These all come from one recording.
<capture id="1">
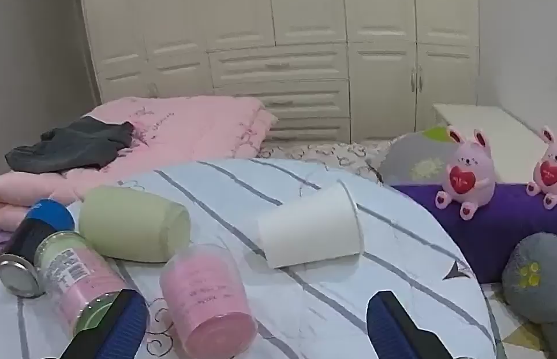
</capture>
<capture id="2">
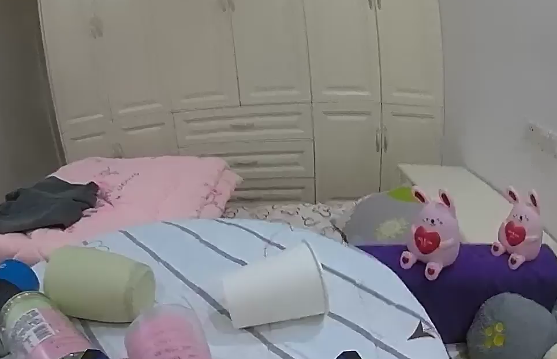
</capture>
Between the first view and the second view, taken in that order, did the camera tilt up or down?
up
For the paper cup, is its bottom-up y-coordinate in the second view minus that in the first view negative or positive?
negative
